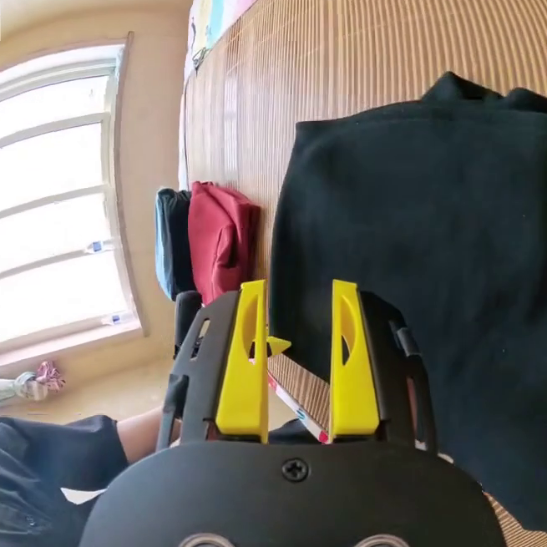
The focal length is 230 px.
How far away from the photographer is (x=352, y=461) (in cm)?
4.1

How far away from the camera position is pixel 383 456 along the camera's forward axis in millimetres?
41

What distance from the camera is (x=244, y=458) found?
0.044m

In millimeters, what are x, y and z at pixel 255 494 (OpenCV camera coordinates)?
(-5, 47, 37)

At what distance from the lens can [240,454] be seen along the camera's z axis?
1.77 inches

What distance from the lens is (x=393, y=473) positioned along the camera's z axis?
0.037m

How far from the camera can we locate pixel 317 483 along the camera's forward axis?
0.125ft

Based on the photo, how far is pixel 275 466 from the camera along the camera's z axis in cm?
4.2

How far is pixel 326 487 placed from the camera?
0.037m
